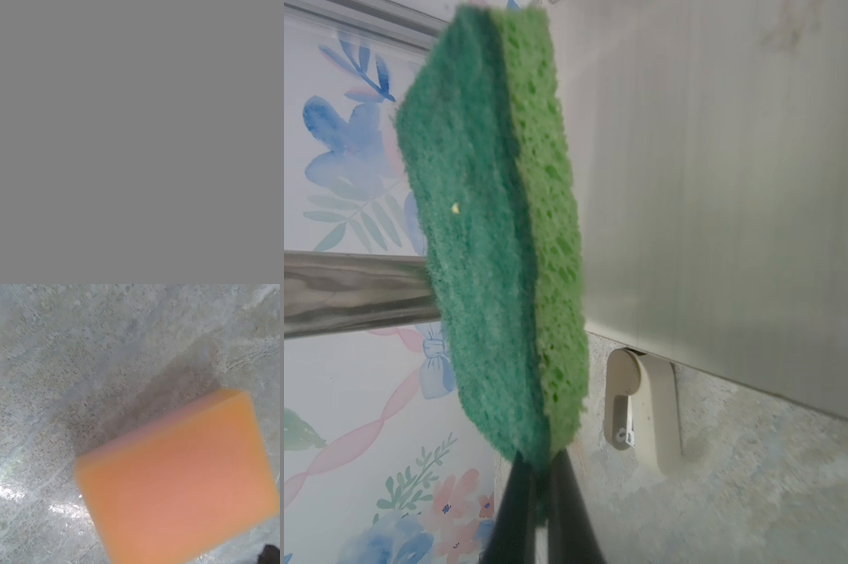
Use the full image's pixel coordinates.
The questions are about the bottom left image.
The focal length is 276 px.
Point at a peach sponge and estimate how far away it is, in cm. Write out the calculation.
Position in the image: (176, 487)
Opposite edges: (96, 528), (265, 447)
Apparent span = √((265 - 96)² + (528 - 447)²) = 187 px
Physical span ≈ 9.9 cm
Distance from the camera = focal length × physical span / apparent span = 276 × 9.9 / 187 = 14.6 cm
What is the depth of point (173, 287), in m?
0.163
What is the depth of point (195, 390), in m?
0.173
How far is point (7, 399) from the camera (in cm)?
15.8
